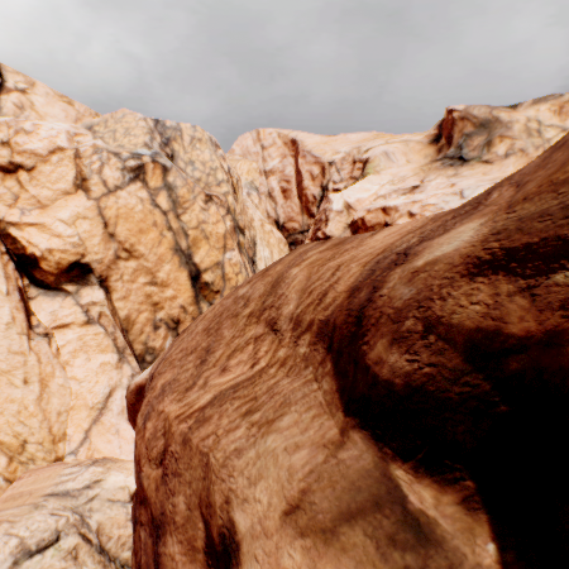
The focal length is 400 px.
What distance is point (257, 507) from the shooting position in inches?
128

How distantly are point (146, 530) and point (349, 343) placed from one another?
13.3 ft

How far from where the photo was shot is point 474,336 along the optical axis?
2683 millimetres

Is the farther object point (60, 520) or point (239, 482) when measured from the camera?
point (60, 520)

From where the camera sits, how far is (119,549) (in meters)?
13.6

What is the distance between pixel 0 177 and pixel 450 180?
29583 millimetres

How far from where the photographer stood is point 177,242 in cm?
2743

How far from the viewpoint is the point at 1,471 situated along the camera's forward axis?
15.0 metres

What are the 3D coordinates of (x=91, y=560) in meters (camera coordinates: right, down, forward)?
(-6.50, 9.32, 12.29)

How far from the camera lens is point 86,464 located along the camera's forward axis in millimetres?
15087

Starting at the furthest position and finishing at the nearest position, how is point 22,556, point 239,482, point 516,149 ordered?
point 516,149, point 22,556, point 239,482

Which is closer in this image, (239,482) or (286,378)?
(239,482)

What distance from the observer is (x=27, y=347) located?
60.5ft

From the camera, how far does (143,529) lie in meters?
5.24

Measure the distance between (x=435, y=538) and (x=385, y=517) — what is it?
1.08 feet

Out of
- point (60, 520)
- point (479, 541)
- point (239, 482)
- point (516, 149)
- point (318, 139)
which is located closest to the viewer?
point (479, 541)

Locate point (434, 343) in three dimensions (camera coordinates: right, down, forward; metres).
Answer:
(1.05, 0.43, 2.93)

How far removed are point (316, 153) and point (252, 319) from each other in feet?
130

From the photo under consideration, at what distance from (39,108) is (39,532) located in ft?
87.5

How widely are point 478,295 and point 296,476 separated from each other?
1.91m

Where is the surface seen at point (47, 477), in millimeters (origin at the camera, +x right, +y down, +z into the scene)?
(-9242, 7512, 14375)

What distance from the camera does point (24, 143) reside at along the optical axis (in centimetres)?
2272

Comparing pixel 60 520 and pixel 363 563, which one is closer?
pixel 363 563
